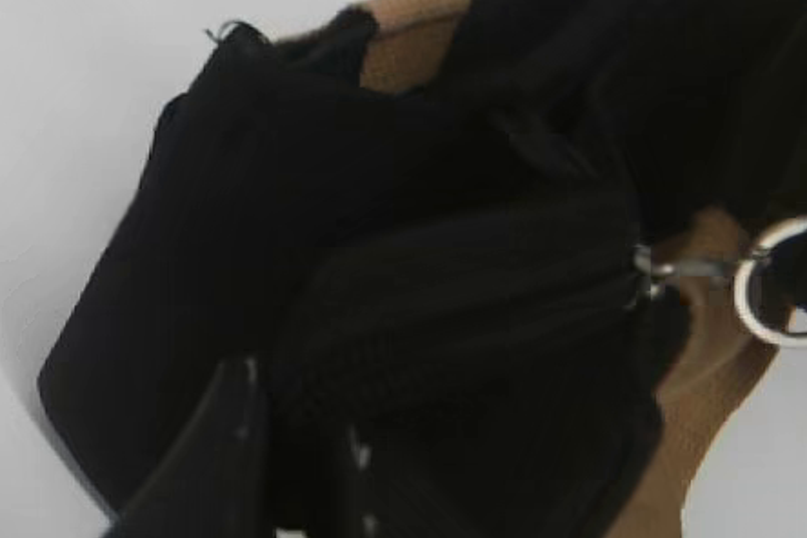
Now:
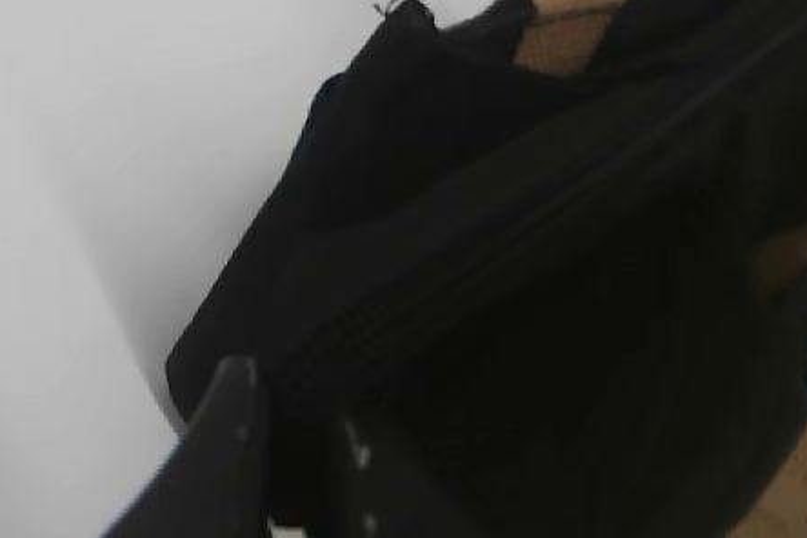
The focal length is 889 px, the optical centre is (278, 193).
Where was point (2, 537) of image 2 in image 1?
out of view
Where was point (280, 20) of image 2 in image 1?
[148, 13]
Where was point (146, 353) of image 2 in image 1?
[17, 369]
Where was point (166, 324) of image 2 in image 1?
[37, 339]
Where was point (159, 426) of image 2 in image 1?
[32, 446]
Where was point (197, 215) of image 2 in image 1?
[66, 222]
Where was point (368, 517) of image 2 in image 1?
on the gripper
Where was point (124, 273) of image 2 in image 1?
out of view
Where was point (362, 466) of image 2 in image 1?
on the gripper
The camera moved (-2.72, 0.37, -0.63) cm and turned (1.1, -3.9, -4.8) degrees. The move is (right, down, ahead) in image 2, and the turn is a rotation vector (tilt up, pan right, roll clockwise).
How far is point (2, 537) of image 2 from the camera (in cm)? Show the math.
Match in image 1: out of view, so can't triangulate
Depth by eye ≈ 27.2 cm
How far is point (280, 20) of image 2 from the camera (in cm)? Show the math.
Match in image 1: (148, 13)
Lens distortion: small
Corrected for the turn = (148, 13) rotated by (-1.1, 3.9, 4.8) degrees = (224, 24)
Shift in x = 224 − 280 = -56 px
Pixels from centre = 224 − 278 = -54 px
Depth = (focal length × move right − pixels from centre × move ahead) / shift = (889 × (-2.72) − (-54) × (-0.63)) / (-56) = (-2418.08 − 34.02) / (-56) = -2452.1 / (-56) = 43.8 cm
